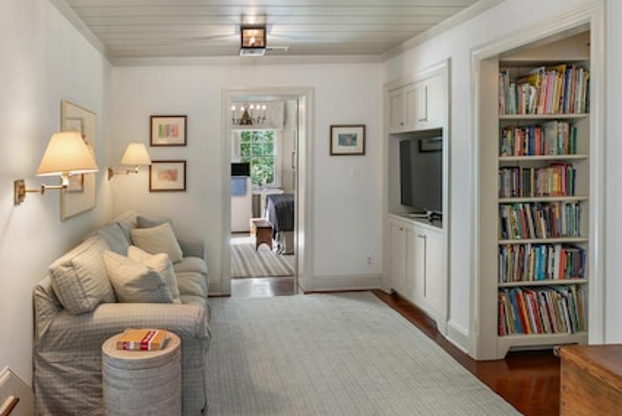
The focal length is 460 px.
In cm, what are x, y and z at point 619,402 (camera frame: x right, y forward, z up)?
(94, 159, -60)

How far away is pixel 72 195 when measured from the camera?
119 inches

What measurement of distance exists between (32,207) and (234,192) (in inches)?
267

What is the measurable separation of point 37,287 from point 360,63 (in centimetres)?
380

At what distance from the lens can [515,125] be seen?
3.69m

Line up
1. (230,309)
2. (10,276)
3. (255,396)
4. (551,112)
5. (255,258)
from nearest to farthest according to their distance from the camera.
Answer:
(10,276)
(255,396)
(551,112)
(230,309)
(255,258)

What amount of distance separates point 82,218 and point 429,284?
2.93 m

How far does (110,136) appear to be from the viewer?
14.5 feet

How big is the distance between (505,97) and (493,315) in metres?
1.56

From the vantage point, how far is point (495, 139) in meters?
3.39

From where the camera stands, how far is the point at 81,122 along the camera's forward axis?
127 inches

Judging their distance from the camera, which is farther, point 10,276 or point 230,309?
point 230,309

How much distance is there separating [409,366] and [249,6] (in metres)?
2.70

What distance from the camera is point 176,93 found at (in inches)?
181

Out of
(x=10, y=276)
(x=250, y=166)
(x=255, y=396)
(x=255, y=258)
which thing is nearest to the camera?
(x=10, y=276)

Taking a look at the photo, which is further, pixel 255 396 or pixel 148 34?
pixel 148 34

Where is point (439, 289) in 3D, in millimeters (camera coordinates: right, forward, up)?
(1031, 3985, -663)

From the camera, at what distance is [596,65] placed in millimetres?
2375

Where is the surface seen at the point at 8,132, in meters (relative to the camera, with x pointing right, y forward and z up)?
(-1.43, 2.00, 0.36)

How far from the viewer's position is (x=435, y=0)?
3.25 m

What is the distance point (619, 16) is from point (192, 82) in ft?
11.6

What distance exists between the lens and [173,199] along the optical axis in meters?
4.67

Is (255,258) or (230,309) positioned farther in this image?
(255,258)
